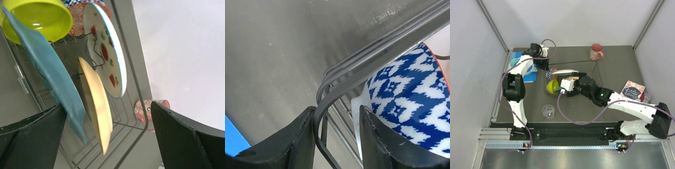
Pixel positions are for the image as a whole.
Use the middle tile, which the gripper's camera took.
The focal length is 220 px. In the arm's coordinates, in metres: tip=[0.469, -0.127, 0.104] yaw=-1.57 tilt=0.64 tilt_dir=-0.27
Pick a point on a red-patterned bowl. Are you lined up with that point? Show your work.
Red-patterned bowl: pixel (413, 99)
Spot straight below the gripper: (322, 81)
Gap right in the image ≈ 0.044 m
Gap up in the image ≈ 0.011 m (measured in the arm's xy plane; from this camera angle, the point appears below the landing spot)
Image right, in the arm's axes = (cos(yaw), sin(yaw)) = (cos(-1.57), sin(-1.57)) = (0.001, -1.000)
Image up, in the arm's axes = (-sin(yaw), cos(yaw)) = (1.000, 0.001)
Move = gap right × image right + gap up × image up = 0.044 × (0.001, -1.000) + 0.011 × (1.000, 0.001) = (0.011, -0.044) m
New position = tip + move = (0.469, -0.127) + (0.011, -0.044) = (0.480, -0.171) m
Distance to move = √(0.011² + (-0.044)²) = 0.045 m
Lined up (within 0.02 m)? 0.045 ≥ 0.02, so no
